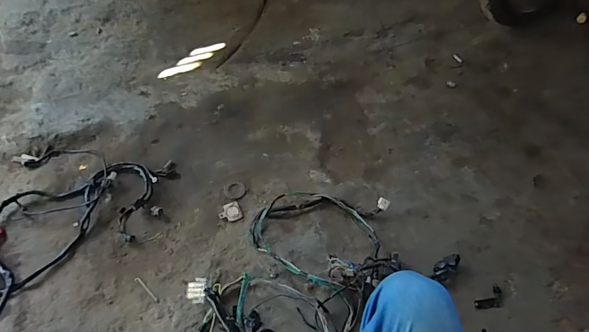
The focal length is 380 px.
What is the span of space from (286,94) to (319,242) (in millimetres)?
518

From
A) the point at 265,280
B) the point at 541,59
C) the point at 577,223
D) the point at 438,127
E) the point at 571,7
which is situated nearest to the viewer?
the point at 265,280

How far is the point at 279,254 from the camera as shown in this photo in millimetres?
875

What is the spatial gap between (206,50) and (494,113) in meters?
0.97

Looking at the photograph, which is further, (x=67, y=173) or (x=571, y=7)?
(x=571, y=7)

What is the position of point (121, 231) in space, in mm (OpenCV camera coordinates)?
(-414, 156, 906)

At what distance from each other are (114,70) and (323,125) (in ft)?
2.28

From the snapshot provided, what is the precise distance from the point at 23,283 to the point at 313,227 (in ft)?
2.14

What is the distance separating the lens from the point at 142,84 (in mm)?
1180

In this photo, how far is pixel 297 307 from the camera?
807 millimetres

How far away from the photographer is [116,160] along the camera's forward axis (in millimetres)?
1031

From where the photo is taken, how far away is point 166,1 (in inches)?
57.04

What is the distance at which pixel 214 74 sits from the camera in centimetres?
124.0

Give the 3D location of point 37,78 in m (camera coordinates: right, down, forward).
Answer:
(-0.812, -0.277, 1.195)

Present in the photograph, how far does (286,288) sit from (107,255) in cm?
42.4

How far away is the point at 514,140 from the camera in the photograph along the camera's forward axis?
44.07 inches

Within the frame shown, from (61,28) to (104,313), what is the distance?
1.06m

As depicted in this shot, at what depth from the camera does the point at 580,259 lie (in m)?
0.90

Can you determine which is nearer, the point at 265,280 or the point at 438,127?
the point at 265,280

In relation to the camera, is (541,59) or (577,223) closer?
(577,223)

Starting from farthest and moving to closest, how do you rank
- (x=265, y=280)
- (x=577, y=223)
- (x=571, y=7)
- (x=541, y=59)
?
(x=571, y=7) > (x=541, y=59) > (x=577, y=223) > (x=265, y=280)

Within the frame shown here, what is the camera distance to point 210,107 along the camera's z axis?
3.769ft

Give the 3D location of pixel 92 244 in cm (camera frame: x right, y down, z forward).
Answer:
(-47.2, 18.4, 88.4)
